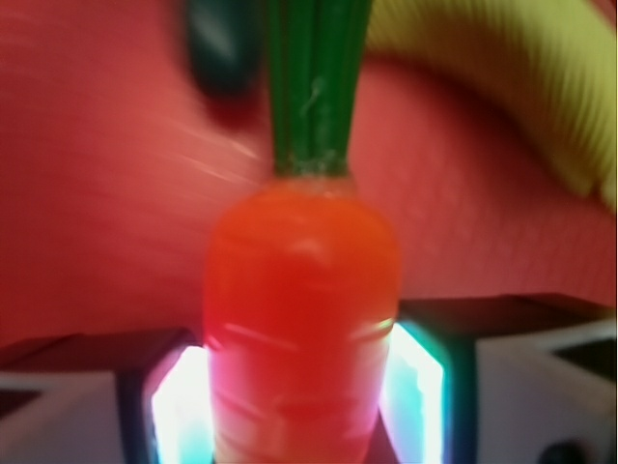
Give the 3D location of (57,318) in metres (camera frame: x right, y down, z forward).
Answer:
(-0.065, 0.023, 0.084)

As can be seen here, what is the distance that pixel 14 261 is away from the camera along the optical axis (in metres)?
0.081

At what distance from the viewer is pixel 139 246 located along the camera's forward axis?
85 mm

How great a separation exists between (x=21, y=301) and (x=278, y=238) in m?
0.077

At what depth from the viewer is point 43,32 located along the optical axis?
3.00 inches

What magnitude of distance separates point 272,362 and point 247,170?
49 millimetres

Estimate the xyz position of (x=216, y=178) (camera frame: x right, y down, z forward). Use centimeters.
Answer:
(-2.1, -1.6, 8.5)

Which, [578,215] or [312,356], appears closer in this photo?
[312,356]

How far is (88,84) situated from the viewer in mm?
79

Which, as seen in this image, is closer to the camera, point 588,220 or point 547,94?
point 547,94

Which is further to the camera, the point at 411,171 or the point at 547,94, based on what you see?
the point at 411,171

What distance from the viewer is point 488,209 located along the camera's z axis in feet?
0.313

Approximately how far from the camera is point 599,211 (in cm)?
10.1

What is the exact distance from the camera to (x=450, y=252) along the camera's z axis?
0.095 m

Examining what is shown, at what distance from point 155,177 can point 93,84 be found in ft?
0.096

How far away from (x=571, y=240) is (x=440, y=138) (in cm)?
6.0

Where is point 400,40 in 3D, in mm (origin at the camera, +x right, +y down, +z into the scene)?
(27, -50, 78)

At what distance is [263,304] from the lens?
64 millimetres

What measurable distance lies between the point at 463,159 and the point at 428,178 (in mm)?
13

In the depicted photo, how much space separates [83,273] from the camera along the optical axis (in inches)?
3.29

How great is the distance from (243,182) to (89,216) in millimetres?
42
